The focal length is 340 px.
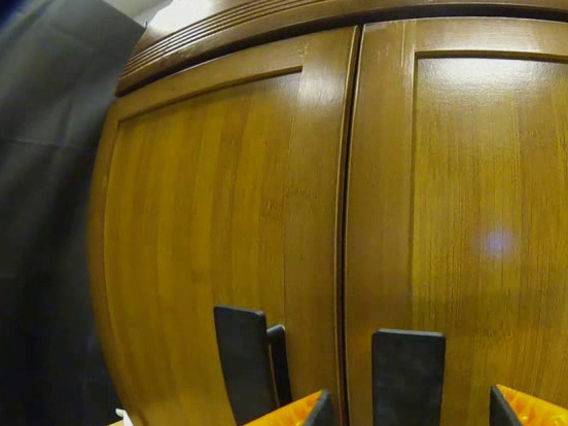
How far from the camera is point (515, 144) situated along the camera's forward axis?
0.400ft

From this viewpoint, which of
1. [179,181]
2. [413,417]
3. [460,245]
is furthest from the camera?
[179,181]

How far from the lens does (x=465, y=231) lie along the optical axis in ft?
0.430

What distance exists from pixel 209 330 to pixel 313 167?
0.140m

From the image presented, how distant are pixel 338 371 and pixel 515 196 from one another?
13.8 cm

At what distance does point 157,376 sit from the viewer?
245mm

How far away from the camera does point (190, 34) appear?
26.5cm

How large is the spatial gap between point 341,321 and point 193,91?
21.6 cm

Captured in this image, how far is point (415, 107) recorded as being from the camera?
15.1 cm

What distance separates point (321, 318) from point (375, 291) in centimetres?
3.6

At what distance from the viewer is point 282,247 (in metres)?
0.184

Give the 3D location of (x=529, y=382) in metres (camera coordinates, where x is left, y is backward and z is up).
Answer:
(-0.108, -0.104, -0.093)

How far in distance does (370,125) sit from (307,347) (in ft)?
0.461

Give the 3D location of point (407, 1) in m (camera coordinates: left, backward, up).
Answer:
(-0.061, -0.163, 0.158)

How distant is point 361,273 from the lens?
0.157 m

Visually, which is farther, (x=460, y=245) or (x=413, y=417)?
(x=460, y=245)

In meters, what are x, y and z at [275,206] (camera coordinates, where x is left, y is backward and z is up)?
(0.005, -0.189, 0.004)

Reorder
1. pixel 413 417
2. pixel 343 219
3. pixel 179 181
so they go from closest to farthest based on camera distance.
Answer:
pixel 413 417 → pixel 343 219 → pixel 179 181

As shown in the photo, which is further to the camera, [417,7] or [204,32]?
[204,32]

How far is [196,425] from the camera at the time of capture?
0.225 metres

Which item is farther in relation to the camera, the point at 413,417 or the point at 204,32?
the point at 204,32

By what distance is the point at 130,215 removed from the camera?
0.269 m

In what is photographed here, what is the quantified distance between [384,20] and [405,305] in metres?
0.200
